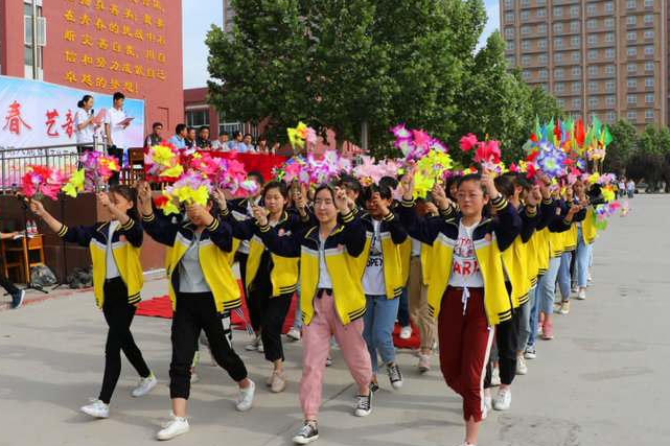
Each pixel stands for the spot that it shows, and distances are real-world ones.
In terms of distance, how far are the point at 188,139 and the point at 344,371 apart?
7.45m

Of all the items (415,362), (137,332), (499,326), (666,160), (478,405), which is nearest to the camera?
(478,405)

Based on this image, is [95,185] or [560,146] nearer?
[95,185]

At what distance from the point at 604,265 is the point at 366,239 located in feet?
31.2

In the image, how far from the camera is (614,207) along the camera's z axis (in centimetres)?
783

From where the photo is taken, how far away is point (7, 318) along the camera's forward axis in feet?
25.9

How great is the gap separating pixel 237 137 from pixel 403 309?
9002 mm

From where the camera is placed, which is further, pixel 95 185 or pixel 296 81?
pixel 296 81

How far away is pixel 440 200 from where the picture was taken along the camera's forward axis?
421cm

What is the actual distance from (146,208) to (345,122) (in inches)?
601

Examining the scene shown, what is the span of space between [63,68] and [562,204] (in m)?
17.7

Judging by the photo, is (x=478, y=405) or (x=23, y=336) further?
(x=23, y=336)

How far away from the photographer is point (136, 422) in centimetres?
434

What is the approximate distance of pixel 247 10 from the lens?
62.5 feet

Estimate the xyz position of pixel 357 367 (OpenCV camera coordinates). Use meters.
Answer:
(0.15, 0.97, 4.35)

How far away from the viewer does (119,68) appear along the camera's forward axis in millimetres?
20874

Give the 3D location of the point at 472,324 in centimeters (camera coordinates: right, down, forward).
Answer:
(82, 61, 390)

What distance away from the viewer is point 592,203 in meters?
7.21

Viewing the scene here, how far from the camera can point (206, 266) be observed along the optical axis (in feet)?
14.1

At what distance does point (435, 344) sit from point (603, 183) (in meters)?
2.64

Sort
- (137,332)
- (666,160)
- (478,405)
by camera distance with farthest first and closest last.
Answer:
(666,160) → (137,332) → (478,405)

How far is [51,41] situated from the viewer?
19.2 m

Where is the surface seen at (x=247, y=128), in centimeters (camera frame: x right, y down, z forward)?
(-475, -509, 3485)
